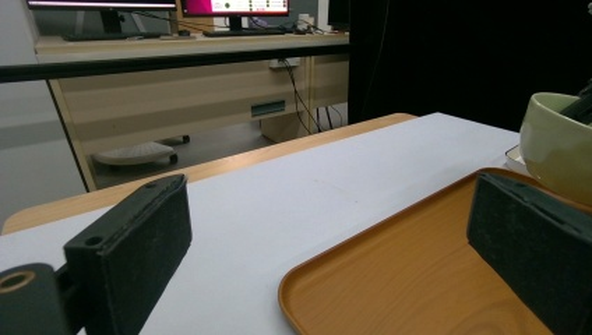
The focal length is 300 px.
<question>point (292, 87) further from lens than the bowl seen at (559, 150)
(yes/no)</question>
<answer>Yes</answer>
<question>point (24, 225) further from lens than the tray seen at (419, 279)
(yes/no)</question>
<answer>Yes</answer>
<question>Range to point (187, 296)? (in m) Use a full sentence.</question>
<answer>Point (187, 296) appears at a camera distance of 0.247 m.</answer>
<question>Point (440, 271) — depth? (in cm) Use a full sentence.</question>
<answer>From where the picture was taken, point (440, 271) is about 26.6 cm away.</answer>
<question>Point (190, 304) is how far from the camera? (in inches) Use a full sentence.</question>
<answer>From where the picture was taken, point (190, 304) is about 9.4 in away.</answer>
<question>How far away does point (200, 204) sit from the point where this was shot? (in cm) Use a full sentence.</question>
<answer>The z-distance from the camera to point (200, 204) is 37.1 cm.</answer>
